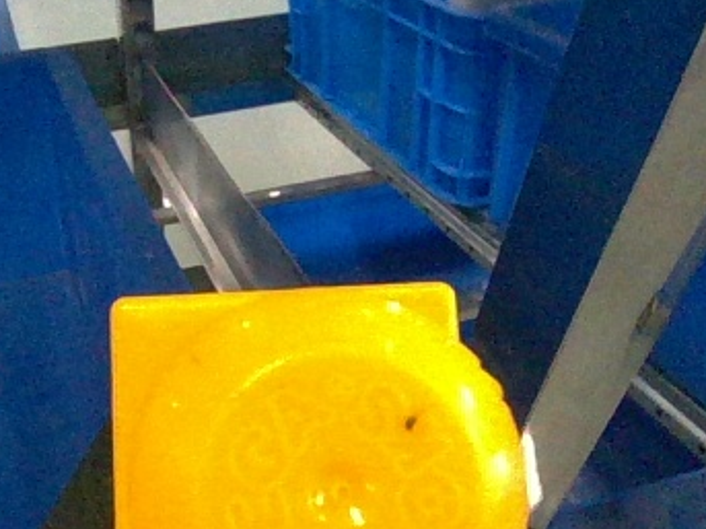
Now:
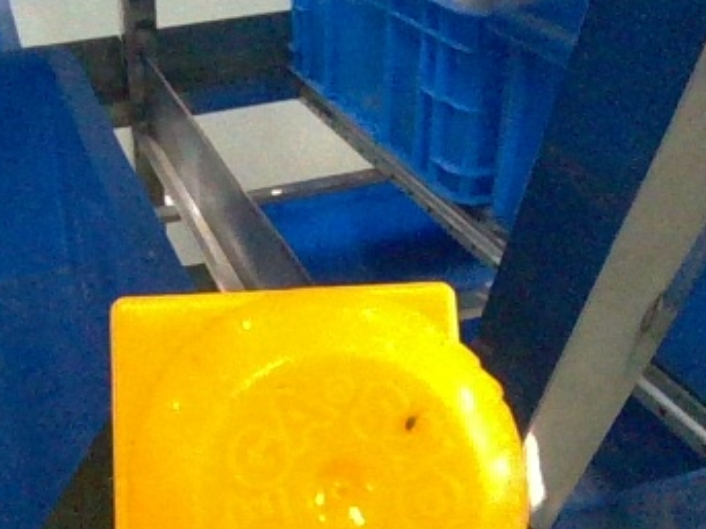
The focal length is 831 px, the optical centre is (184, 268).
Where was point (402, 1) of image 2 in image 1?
[399, 3]
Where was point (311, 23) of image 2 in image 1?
[309, 26]
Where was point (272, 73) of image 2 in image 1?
[270, 75]
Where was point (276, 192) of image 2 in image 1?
[274, 194]
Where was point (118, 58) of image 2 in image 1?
[116, 61]
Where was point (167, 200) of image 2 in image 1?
[165, 202]
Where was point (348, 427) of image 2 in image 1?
moved
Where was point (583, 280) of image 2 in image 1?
[578, 280]
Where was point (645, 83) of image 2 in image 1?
[638, 83]
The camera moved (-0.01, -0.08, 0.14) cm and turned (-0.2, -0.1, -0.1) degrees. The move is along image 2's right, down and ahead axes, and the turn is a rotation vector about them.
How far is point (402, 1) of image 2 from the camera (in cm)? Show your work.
Match in image 1: (399, 3)
Lens distortion: small
With the camera's turn undone = (399, 3) rotated by (0.2, 0.1, 0.1) degrees = (401, 0)
Parallax in x = 401 − 402 = -1 px, too small to triangulate
Estimated depth ≈ 70.7 cm
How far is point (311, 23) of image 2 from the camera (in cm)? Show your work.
Match in image 1: (309, 26)
Lens distortion: small
With the camera's turn undone = (309, 26) rotated by (0.2, 0.1, 0.1) degrees = (311, 23)
Parallax in x = 311 − 311 = 0 px, too small to triangulate
Estimated depth ≈ 94.1 cm
